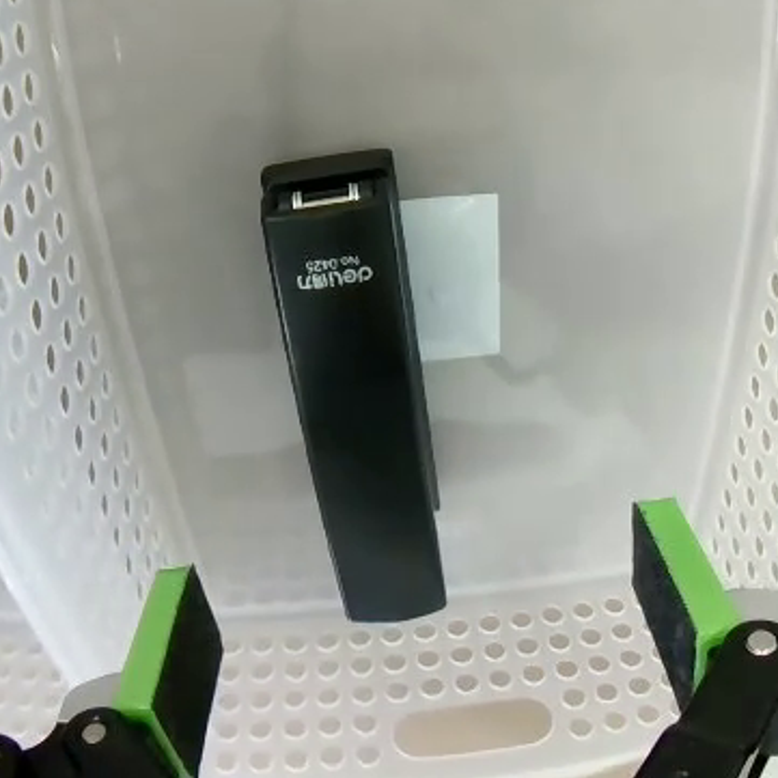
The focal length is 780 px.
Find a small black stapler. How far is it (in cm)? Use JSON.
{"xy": [354, 384], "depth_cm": 17.5}
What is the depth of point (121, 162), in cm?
18.7
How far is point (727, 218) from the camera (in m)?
0.208
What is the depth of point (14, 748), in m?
0.088
